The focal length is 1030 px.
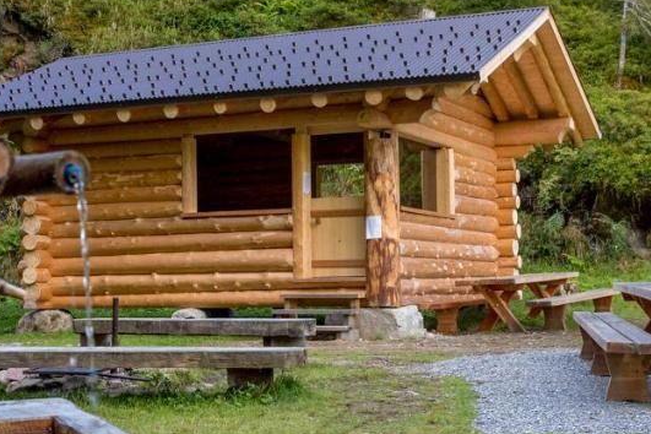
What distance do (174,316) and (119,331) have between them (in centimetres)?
309

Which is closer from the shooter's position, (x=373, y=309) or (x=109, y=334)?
(x=109, y=334)

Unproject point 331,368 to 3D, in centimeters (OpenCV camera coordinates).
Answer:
(6, 140, 947)

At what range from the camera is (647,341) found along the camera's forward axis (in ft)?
23.1

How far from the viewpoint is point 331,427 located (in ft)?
21.1

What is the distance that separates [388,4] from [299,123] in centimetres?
1202

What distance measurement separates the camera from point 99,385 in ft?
26.7

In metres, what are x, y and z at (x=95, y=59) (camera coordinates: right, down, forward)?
(-3.53, -2.40, 15.96)

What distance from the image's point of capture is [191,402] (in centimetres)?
739

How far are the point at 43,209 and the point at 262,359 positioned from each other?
26.2ft

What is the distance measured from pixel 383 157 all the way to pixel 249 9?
1221cm

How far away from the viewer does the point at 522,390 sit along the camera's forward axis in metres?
7.95

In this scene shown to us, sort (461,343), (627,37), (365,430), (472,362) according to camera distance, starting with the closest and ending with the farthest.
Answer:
1. (365,430)
2. (472,362)
3. (461,343)
4. (627,37)

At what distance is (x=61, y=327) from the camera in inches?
546

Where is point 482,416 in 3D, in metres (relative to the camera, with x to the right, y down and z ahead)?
(1.04, 1.33, 6.81)

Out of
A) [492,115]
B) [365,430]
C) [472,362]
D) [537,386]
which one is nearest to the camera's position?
[365,430]

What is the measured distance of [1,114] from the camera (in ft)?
44.7

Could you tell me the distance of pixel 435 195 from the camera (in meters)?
15.1

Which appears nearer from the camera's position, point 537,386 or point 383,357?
point 537,386

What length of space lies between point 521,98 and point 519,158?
2.82 metres

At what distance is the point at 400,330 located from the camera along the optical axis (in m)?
12.6

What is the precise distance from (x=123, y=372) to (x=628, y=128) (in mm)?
13116

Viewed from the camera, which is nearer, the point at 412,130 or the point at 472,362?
the point at 472,362
